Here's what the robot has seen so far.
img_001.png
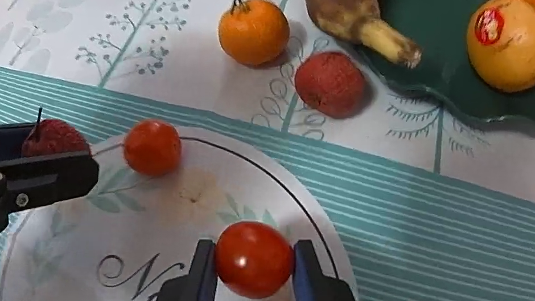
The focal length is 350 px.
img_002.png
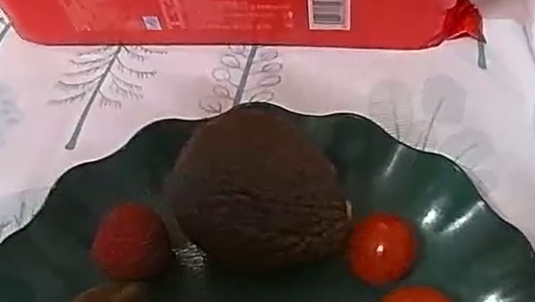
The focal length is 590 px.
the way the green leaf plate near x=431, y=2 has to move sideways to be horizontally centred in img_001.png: left.
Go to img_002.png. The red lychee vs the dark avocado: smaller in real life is the red lychee.
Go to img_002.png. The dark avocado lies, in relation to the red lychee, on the right side of it in the image.
